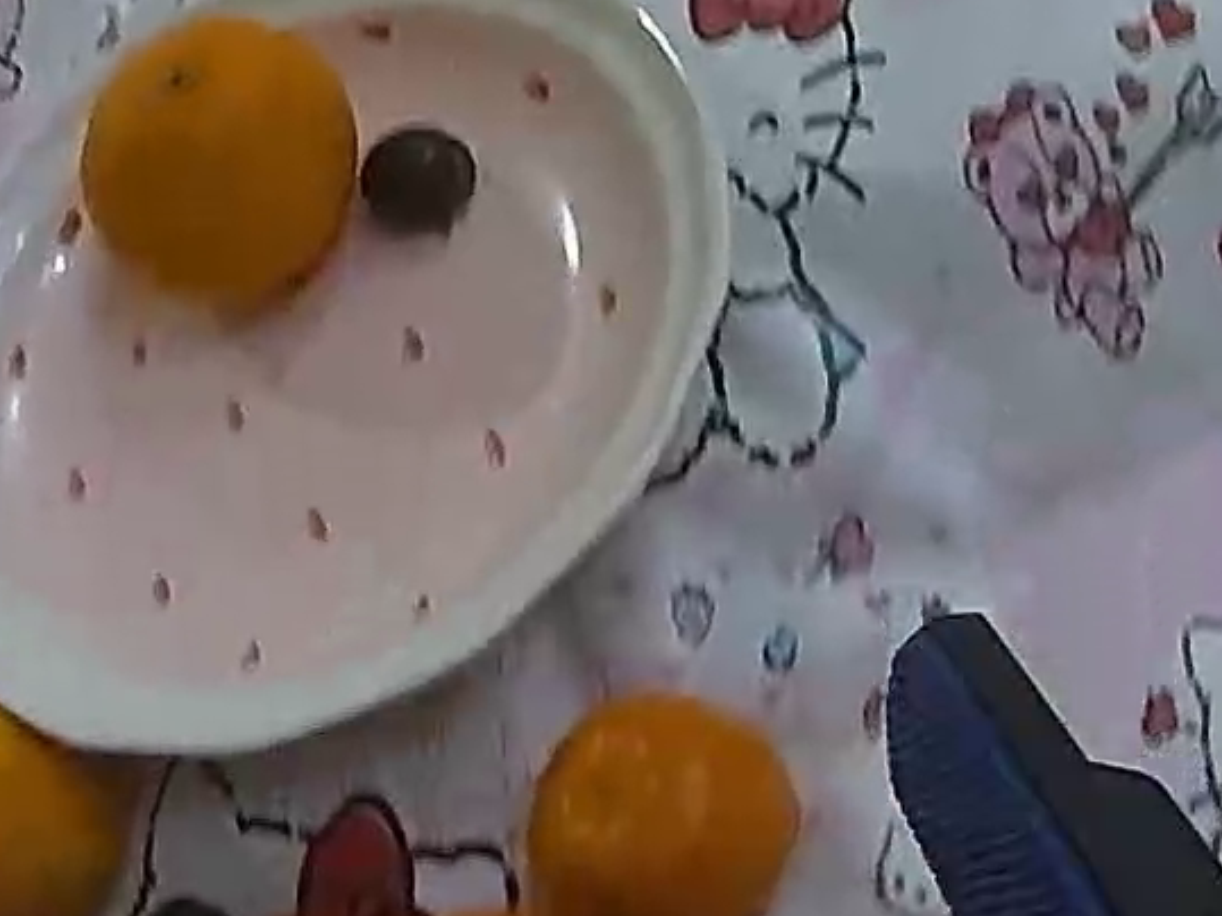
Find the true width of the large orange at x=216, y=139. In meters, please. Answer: 0.062 meters.
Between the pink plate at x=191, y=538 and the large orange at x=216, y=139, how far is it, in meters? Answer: 0.086 meters.
